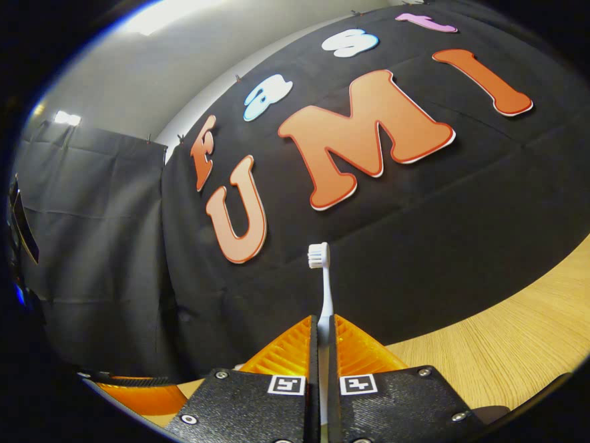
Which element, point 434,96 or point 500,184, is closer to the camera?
point 500,184

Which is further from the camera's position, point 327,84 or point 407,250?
point 327,84

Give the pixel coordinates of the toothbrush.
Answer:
[324,286]

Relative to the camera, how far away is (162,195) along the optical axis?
1.043 m

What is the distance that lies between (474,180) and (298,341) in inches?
15.97

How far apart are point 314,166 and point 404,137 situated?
222 mm

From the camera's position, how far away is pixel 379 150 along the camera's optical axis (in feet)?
1.299

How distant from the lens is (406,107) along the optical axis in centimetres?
35.0

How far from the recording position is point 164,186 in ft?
3.473

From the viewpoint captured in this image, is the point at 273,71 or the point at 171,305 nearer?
the point at 273,71

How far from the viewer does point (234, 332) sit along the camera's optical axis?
0.644 meters

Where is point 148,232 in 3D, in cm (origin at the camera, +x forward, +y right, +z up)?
(89.1, -74.5, -5.8)

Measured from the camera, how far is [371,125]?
402mm

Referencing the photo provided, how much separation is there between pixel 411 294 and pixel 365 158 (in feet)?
1.083

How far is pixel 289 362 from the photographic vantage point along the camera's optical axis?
3.25 inches

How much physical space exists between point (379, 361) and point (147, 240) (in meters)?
1.106

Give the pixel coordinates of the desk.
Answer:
[524, 339]

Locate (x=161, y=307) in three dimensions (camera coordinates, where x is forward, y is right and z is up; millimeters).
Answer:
(715, -590, -403)

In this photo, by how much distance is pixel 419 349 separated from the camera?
0.254m
